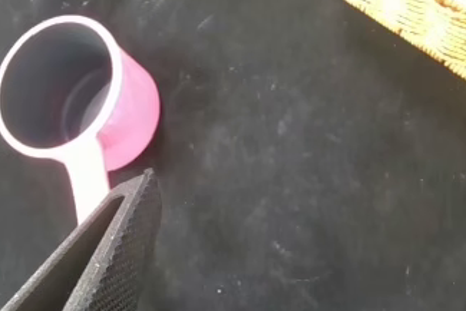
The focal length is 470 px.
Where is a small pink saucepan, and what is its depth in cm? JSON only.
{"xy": [75, 91], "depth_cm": 33.7}
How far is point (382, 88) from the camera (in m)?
0.276
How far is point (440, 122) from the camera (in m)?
0.263
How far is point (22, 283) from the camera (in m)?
0.319
